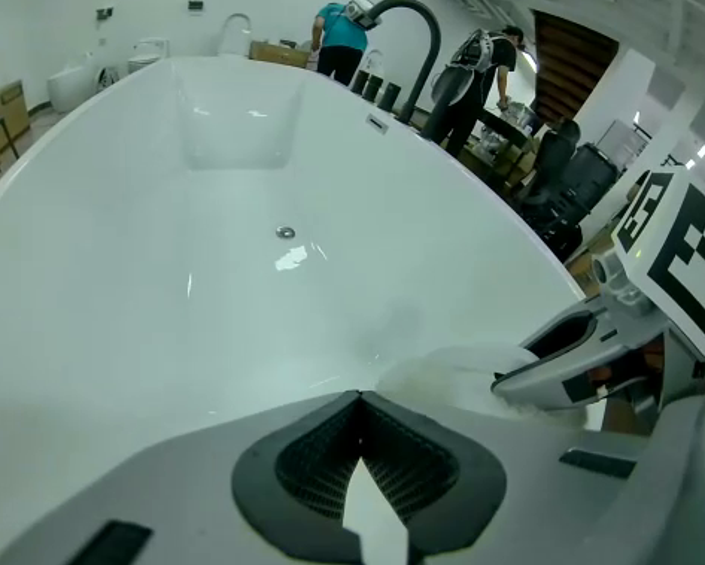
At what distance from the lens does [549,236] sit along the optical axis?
5.473 ft

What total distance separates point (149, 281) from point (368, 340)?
61.3 centimetres

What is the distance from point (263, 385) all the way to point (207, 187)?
781 millimetres

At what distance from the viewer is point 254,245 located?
683mm

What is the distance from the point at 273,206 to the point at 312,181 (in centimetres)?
18.3

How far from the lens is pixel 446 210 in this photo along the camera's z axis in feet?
1.419

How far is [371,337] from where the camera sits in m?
0.622

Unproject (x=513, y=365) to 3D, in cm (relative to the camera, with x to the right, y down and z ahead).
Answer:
(11.8, 6.1, 13.9)

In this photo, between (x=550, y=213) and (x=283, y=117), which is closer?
(x=283, y=117)

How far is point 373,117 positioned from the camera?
0.562m

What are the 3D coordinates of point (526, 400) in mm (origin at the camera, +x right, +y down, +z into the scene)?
(111, 76, 113)

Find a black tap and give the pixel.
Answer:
[434,39]

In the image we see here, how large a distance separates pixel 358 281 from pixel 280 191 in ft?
1.808

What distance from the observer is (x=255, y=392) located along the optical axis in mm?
433

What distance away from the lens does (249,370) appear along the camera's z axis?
0.459m

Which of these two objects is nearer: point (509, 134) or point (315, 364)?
point (315, 364)

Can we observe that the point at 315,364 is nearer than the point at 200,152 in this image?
Yes

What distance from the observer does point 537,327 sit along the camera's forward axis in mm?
311

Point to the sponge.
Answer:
(452, 363)
